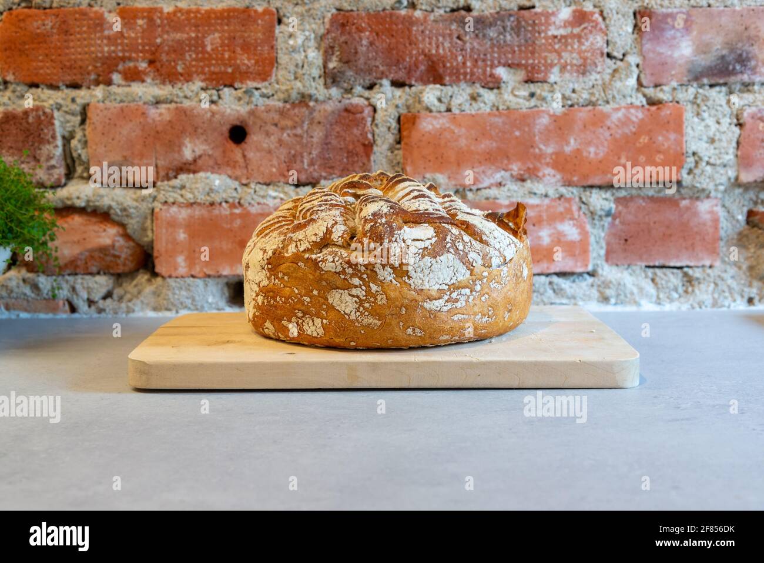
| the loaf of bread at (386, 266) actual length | 20.5 centimetres. |
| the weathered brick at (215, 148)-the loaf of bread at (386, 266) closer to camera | The loaf of bread. |
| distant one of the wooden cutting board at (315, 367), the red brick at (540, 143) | The red brick. |
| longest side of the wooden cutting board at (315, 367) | 35.1 centimetres. |
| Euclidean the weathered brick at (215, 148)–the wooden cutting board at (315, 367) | 33.3 centimetres. |
